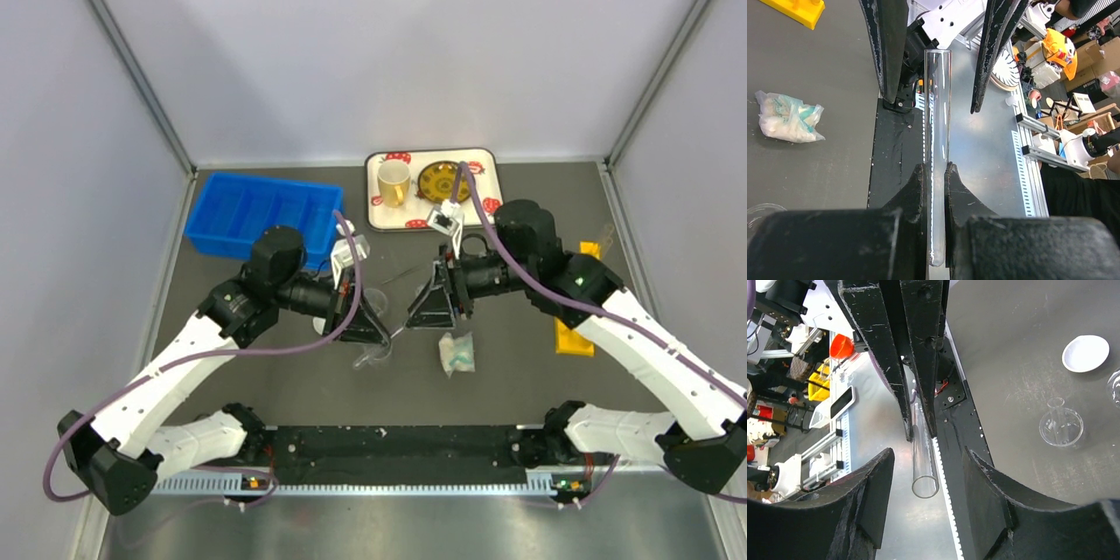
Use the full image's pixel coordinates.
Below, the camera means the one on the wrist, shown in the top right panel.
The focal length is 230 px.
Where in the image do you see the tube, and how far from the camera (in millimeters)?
(938, 117), 136 millimeters

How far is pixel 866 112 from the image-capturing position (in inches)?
18.40

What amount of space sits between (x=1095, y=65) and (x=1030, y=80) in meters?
1.45

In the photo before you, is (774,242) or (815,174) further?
(815,174)

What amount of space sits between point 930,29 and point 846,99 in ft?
0.69

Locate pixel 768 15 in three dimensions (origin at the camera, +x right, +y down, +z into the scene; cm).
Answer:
(-30.8, -22.8, 41.4)

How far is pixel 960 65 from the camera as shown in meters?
0.73

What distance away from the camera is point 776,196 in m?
0.33

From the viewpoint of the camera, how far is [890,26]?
112 mm

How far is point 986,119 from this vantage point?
71.0 cm

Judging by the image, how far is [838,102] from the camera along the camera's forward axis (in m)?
0.44

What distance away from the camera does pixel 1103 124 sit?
253.5 centimetres

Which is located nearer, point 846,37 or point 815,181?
point 815,181

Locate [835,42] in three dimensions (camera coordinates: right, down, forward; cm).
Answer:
(-21.5, -20.9, 48.1)

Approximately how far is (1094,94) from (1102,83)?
0.18 meters

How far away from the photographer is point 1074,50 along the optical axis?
9.033 ft

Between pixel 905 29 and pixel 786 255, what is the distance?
135mm

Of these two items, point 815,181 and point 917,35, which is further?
point 917,35
